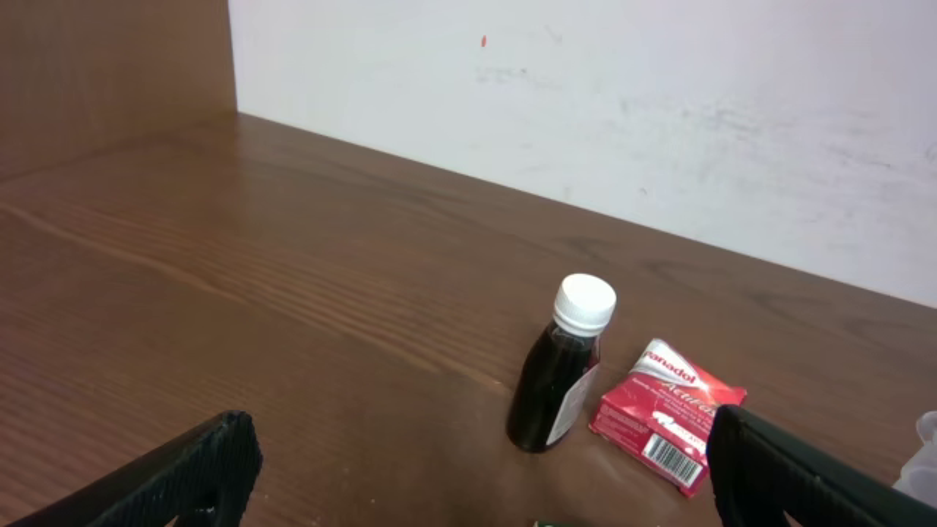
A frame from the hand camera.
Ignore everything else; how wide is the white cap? Approximately 2.9 cm
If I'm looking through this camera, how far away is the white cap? Approximately 23.9 cm
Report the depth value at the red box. Approximately 28.6 cm
